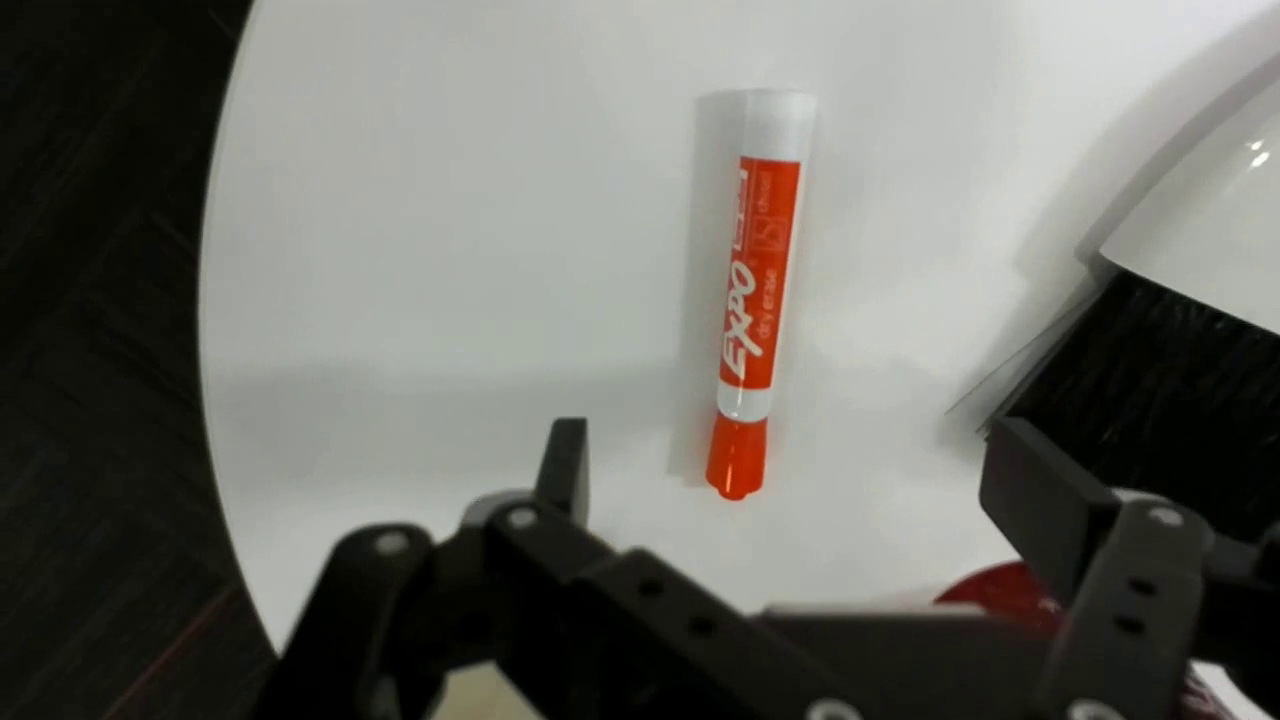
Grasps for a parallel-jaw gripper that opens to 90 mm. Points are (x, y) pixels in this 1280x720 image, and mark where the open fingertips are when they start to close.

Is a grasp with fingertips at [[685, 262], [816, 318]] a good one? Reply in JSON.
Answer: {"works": true}

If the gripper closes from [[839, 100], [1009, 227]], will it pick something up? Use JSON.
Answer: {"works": false, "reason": "misses"}

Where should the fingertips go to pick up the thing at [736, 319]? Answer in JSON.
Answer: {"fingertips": [[684, 299], [816, 308]]}

